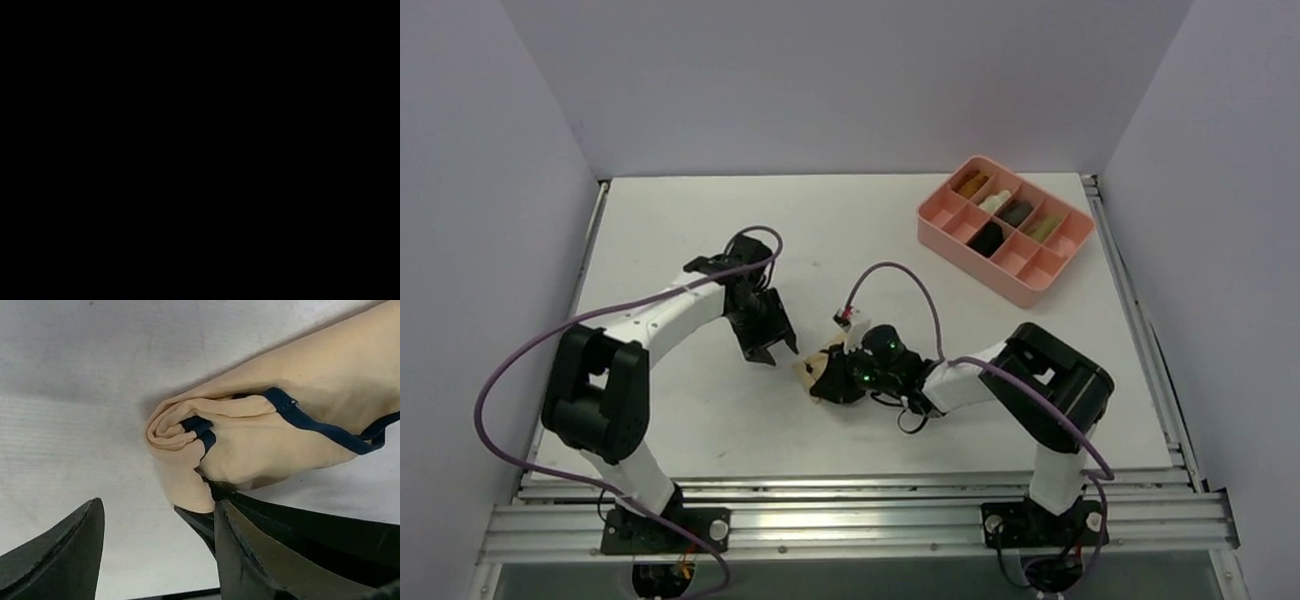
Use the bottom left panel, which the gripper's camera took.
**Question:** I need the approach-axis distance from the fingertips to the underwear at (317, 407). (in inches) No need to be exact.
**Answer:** 3 inches

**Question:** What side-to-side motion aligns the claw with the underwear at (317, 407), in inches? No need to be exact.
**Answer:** Right 3 inches

